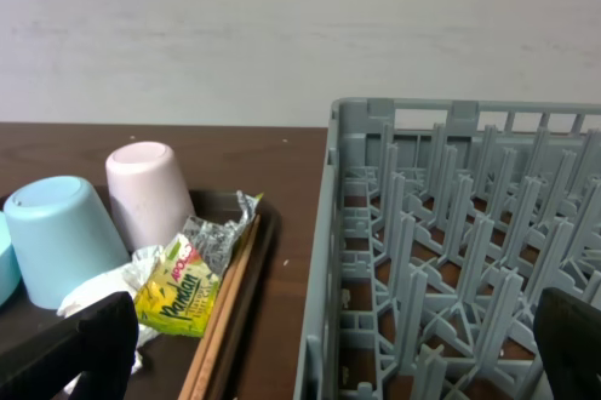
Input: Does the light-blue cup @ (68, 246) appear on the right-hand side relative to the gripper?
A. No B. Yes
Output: A.
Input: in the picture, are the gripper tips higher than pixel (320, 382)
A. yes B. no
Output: A.
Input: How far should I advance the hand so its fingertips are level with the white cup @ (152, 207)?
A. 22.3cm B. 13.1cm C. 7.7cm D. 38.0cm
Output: A.
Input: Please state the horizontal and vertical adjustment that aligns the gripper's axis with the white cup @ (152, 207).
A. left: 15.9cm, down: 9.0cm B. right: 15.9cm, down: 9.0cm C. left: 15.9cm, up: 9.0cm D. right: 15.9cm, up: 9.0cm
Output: A.
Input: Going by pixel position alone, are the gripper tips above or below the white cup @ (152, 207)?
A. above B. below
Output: B.
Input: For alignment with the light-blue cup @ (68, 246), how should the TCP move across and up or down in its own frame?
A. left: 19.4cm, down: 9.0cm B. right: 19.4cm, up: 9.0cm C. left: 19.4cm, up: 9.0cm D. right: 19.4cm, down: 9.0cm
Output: A.
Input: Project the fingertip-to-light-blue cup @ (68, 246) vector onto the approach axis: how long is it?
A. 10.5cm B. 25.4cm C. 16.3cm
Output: C.
